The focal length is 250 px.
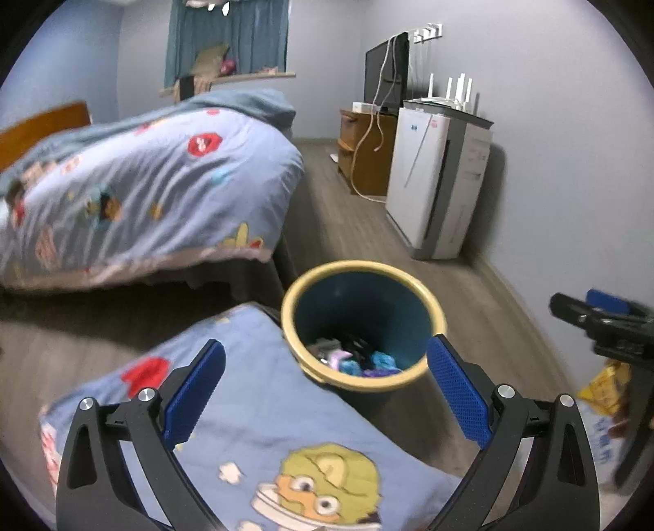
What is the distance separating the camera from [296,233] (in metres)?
1.072

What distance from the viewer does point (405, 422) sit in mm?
474

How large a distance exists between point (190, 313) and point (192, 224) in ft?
1.277

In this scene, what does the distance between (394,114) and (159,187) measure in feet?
4.296

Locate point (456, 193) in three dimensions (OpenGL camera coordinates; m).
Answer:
(0.467, 0.275, -0.795)

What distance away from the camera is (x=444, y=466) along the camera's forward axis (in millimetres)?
377

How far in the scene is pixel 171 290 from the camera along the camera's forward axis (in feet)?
2.428

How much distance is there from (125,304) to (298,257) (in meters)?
0.677

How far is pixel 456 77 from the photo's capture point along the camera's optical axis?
30.90 inches

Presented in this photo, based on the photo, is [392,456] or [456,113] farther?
[456,113]

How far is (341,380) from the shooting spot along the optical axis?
0.292 metres

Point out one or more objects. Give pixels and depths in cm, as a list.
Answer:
- white air purifier (440,179): 76.2 cm
- brown cabinet (363,155): 128.5 cm

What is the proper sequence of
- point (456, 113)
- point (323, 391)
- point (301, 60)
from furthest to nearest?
point (301, 60) → point (456, 113) → point (323, 391)

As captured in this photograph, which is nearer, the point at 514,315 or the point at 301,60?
the point at 514,315

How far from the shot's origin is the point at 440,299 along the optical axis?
0.796 metres

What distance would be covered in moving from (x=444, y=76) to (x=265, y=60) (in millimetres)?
2588

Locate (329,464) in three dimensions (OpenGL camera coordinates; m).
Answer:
(0.002, -0.226, -0.229)

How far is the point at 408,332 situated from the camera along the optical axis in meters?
0.471
